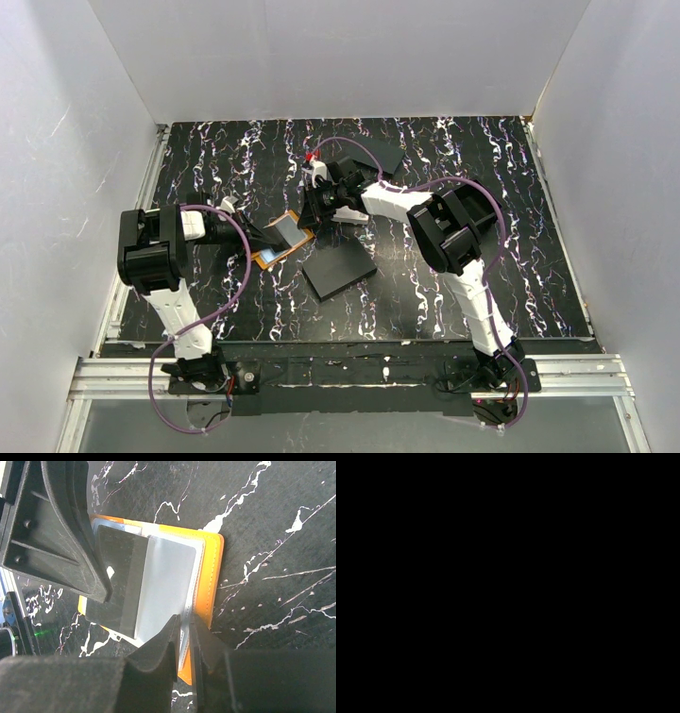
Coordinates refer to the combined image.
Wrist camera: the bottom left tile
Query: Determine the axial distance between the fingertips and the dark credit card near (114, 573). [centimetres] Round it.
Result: 6 centimetres
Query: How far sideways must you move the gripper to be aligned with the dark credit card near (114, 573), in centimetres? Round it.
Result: left by 6 centimetres
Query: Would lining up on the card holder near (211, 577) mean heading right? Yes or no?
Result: yes
